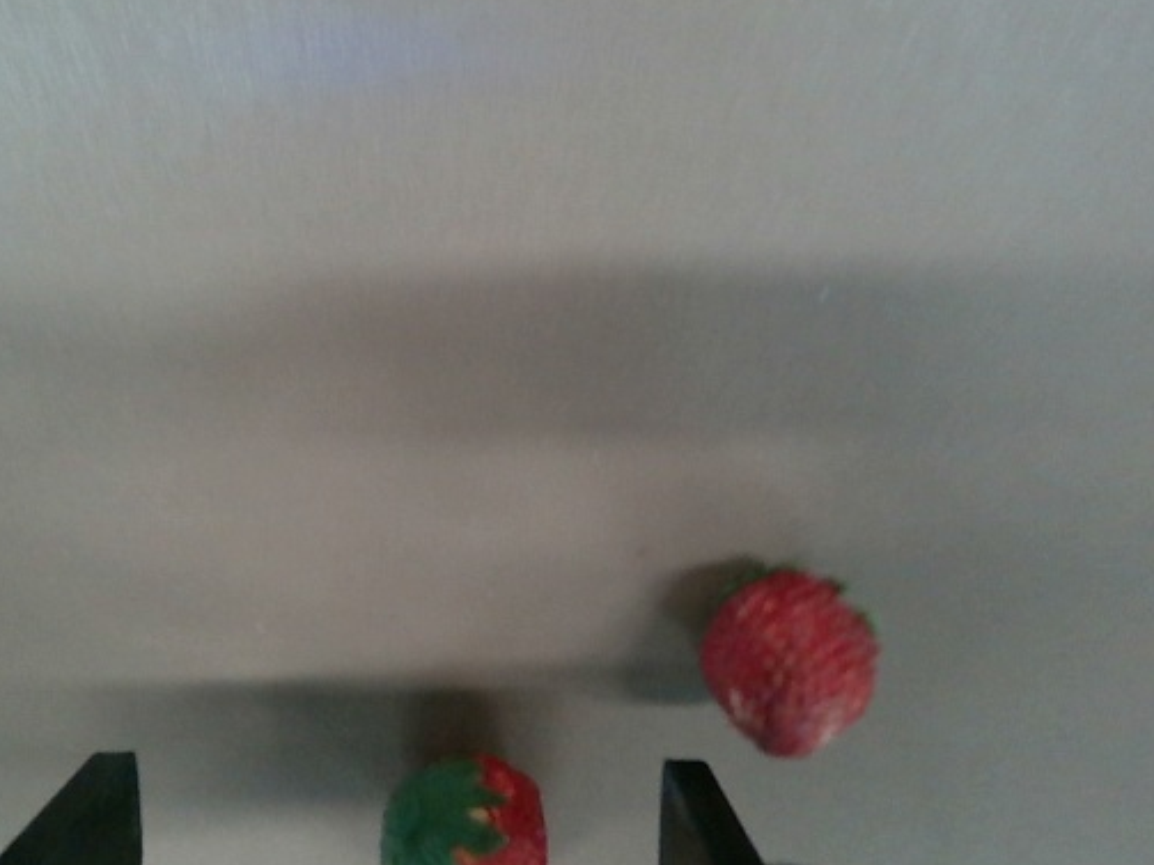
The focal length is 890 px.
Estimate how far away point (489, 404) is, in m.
0.161
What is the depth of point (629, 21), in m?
0.144
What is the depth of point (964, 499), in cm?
17.1
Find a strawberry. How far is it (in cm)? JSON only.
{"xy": [464, 845], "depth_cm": 15.9}
